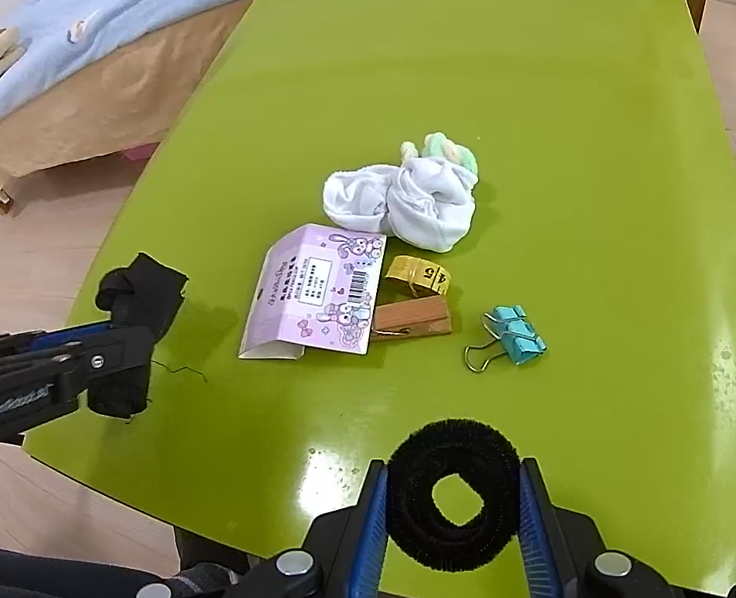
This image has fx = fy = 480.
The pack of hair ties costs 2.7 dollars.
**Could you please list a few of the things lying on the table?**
Binder clip, clothespin, white cloth item, printed card, yellow tape.

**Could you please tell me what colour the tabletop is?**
The tabletop is green.

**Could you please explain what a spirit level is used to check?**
A spirit level is used to check whether a surface is perfectly horizontal or vertical.

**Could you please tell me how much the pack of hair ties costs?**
The pack of hair ties costs 2.7 dollars.

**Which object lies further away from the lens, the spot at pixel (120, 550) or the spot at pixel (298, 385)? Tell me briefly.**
The spot at pixel (120, 550) is more distant.

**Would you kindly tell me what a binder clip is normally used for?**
A binder clip is normally used to hold sheets of paper together.

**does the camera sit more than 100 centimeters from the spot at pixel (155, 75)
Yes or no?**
no

